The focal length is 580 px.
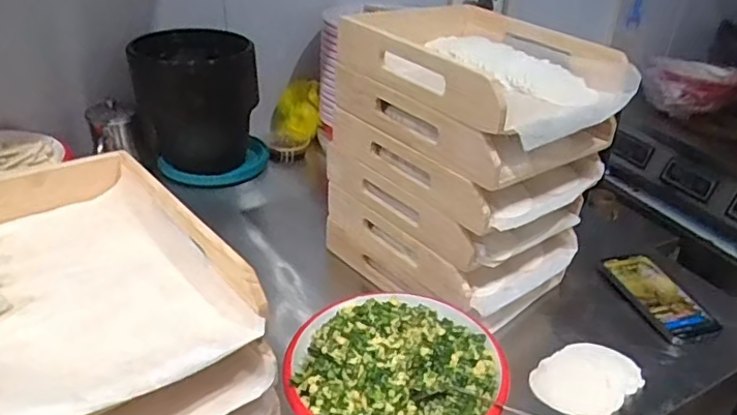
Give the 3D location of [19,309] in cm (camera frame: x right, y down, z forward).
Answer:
(-24.5, 7.3, 43.3)

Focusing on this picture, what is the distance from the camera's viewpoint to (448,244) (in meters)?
0.593

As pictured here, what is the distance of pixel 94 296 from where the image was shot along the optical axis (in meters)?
0.447

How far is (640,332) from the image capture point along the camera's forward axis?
0.661 meters

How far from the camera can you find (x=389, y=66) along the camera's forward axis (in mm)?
603

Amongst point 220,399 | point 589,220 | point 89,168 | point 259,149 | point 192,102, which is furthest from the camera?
point 589,220

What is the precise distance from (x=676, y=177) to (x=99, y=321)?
1.250 m

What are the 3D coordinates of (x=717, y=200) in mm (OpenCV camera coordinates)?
(762, -17, 1208)

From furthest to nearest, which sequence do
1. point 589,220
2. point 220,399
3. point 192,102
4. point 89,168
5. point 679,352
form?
point 589,220
point 192,102
point 679,352
point 89,168
point 220,399

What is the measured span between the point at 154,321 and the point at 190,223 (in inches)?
3.23

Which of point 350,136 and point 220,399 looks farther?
point 350,136

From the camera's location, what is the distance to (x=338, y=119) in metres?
0.701

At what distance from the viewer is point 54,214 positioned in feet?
1.746

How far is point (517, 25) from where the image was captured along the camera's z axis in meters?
0.691

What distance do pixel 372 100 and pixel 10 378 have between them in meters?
0.411

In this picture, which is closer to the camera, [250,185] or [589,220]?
[250,185]

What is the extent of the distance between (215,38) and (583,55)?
0.568m

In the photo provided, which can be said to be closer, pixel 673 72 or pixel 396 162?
pixel 396 162

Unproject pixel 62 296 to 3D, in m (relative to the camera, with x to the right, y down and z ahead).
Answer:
(-0.222, 0.066, 0.445)

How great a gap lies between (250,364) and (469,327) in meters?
0.220

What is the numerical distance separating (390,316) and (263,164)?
0.568m

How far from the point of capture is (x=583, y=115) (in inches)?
21.97

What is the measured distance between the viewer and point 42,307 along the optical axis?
43.2 cm
